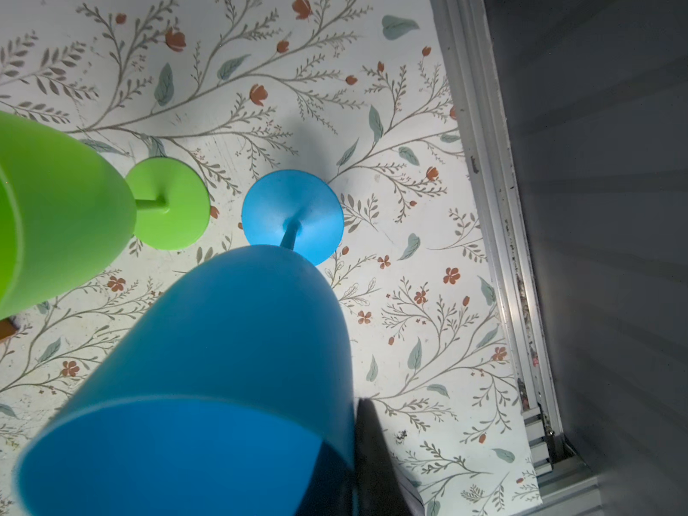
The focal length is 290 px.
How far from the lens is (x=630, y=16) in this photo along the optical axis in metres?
0.163

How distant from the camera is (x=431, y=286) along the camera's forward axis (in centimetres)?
28.1

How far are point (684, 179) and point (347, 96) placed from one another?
0.234m

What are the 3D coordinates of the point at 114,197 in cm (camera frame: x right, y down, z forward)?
(-11.2, -2.8, 14.6)

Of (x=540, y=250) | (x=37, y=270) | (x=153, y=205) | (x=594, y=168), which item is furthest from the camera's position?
(x=540, y=250)

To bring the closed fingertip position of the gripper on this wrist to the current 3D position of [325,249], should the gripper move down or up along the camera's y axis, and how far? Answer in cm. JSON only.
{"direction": "up", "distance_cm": 5.4}

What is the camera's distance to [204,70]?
9.56 inches

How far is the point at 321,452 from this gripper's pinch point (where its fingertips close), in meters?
0.025

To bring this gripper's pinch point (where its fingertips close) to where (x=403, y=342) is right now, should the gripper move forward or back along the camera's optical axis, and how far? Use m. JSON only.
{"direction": "forward", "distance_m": 0.194}

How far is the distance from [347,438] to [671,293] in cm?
25.1

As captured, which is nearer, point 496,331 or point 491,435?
point 496,331

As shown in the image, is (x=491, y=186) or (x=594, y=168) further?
(x=491, y=186)

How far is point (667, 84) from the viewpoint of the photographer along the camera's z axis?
15.6cm

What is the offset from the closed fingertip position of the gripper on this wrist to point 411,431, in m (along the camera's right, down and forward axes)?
(0.069, 0.122, 0.210)

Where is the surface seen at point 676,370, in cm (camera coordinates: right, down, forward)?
(23.9, 7.6, 20.0)

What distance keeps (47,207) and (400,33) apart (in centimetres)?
26.2

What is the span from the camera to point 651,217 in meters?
0.185

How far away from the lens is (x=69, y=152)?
126 mm

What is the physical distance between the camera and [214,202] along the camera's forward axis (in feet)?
0.856

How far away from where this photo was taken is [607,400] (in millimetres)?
274

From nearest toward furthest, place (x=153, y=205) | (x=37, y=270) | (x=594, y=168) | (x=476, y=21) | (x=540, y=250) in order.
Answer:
(x=37, y=270), (x=594, y=168), (x=153, y=205), (x=476, y=21), (x=540, y=250)

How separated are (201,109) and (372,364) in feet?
0.879

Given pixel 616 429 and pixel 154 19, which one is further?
pixel 616 429

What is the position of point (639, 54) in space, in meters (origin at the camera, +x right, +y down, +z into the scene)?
(0.178, -0.115, 0.165)

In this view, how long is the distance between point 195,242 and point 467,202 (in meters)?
0.253

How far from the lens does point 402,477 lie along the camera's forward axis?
0.305 meters

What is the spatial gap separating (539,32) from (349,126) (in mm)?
171
